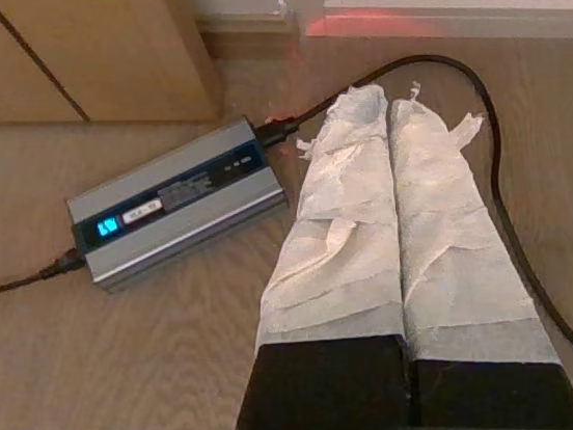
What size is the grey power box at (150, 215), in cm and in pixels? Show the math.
Physical size ≈ 20.8 cm
Edge pixels: (81, 250), (265, 158)
Apparent size = √((265 − 81)² + (250 − 158)²) = 206 px
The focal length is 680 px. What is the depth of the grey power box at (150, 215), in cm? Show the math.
Distance = focal length × physical size / apparent size = 680 × 20.8 / 206 = 68.7 cm
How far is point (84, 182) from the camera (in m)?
0.776
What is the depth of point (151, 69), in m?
0.672
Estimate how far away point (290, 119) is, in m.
0.755
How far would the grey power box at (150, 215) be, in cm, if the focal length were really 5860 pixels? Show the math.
Distance = focal length × physical size / apparent size = 5860 × 20.8 / 206 = 591.7 cm
